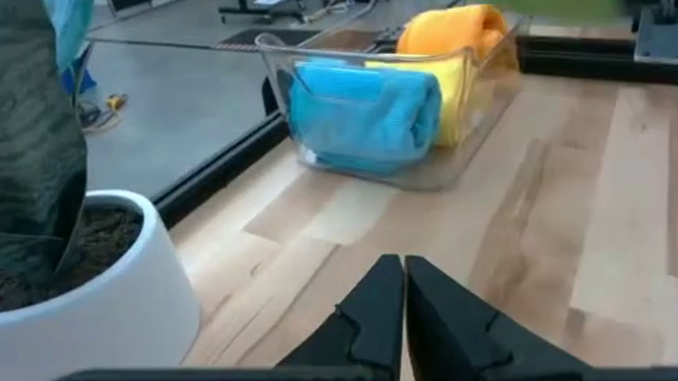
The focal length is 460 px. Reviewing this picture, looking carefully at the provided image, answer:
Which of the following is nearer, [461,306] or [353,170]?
[461,306]

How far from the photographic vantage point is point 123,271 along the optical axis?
20.7 centimetres

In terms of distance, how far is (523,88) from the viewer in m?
0.472

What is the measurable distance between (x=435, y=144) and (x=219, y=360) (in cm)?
24.0

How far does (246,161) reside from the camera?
409mm

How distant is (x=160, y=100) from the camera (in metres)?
2.928

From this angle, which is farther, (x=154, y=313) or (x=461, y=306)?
(x=154, y=313)

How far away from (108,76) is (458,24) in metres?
3.570

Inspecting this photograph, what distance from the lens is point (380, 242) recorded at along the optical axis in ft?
0.999

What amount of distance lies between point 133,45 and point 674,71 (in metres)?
4.371

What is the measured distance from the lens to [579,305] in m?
0.238

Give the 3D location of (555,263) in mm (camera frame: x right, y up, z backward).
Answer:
(130, -43, -266)

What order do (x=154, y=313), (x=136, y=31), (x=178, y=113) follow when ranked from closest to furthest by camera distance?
(x=154, y=313), (x=178, y=113), (x=136, y=31)

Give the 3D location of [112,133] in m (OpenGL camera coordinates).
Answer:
(-1.259, 0.318, -2.600)

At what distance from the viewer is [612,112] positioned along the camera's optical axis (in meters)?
0.407

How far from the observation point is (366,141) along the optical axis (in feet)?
1.132

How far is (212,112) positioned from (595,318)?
2610 mm

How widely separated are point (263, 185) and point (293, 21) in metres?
3.878

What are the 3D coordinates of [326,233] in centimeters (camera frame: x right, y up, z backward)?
(-0.8, -3.0, -32.0)

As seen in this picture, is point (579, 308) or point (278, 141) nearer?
point (579, 308)

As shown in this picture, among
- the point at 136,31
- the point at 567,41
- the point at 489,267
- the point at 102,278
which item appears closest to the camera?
the point at 102,278

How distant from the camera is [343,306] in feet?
0.255

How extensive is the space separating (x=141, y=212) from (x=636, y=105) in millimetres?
424
